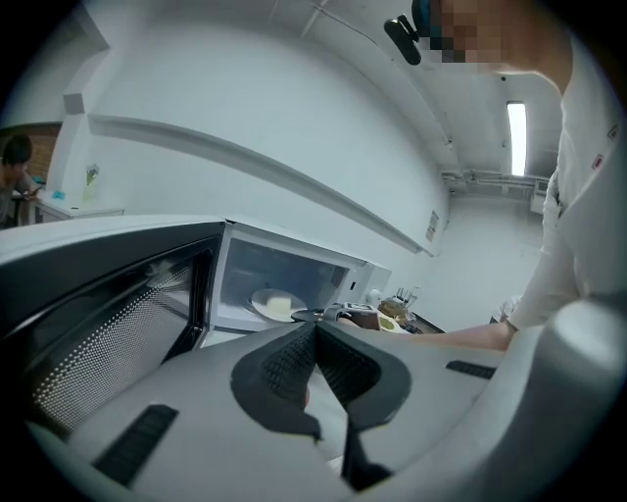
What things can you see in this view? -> I can see an open microwave with a plate inside, a gripper's dark jaws, a person close by on the right, another person at the far left, a white table and a ceiling light.
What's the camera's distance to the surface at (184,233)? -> 0.12 metres.
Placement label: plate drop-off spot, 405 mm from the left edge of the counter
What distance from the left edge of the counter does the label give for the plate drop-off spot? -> 405 mm
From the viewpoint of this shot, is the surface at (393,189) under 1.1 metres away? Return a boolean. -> False
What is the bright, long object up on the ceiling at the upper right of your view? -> It is a lit ceiling light.
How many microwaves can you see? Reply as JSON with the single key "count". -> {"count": 1}
